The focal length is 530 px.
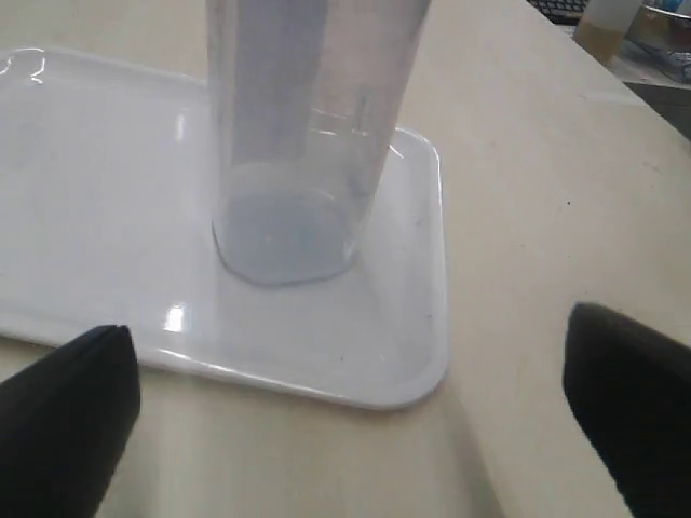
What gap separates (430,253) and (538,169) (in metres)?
0.127

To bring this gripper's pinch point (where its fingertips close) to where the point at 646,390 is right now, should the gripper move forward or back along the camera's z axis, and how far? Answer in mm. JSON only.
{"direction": "back", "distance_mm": 29}

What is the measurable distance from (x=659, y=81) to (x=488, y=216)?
27.42 inches

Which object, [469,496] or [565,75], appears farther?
[565,75]

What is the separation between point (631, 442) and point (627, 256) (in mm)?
214

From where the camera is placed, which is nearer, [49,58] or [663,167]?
[49,58]

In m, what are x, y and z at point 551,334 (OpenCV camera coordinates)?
(0.091, 0.044, 0.234)

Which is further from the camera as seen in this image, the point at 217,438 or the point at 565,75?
the point at 565,75

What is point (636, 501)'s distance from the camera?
9.6cm

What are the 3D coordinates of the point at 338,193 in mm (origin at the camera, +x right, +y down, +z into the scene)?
(-2, -15, 197)

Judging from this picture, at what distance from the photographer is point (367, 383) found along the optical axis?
195mm

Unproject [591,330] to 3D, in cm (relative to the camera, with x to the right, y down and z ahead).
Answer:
(4.9, 1.9, 10.7)

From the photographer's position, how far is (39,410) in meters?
0.086

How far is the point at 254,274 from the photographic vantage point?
0.214 m

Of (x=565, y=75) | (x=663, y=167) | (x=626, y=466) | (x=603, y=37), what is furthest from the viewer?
(x=603, y=37)

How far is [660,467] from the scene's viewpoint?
0.088m

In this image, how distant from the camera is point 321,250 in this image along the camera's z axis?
0.213 meters

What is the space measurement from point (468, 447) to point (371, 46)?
13.7 cm

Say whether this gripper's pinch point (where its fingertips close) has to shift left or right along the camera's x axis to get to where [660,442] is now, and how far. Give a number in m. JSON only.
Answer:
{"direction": "right", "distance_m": 0.050}

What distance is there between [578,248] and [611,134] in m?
0.152

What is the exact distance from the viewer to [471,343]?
8.69 inches

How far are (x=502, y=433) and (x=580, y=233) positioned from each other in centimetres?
14.4

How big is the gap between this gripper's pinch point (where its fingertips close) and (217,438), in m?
0.075

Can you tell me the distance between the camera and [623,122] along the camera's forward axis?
0.410 meters

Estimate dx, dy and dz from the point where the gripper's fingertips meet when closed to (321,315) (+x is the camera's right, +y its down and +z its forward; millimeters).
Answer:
(-11, 1, 94)

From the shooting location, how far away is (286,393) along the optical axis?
18.8 cm

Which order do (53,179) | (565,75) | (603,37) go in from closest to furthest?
(53,179) → (565,75) → (603,37)
